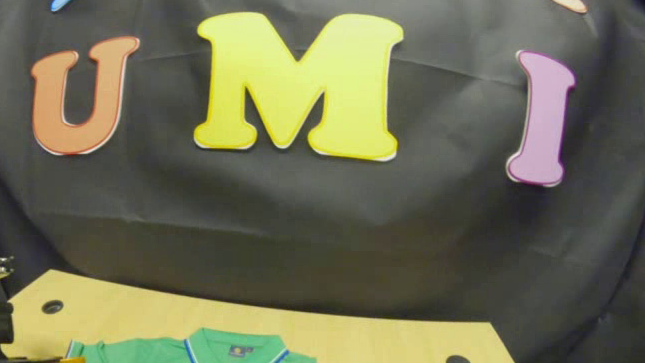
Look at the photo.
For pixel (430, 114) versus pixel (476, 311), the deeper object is pixel (476, 311).
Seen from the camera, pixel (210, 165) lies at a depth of 55.8 centimeters.
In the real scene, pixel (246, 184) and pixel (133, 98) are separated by 30.6 centimeters, point to point.
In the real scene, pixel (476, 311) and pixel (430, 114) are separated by 49.0 centimeters, point to point.
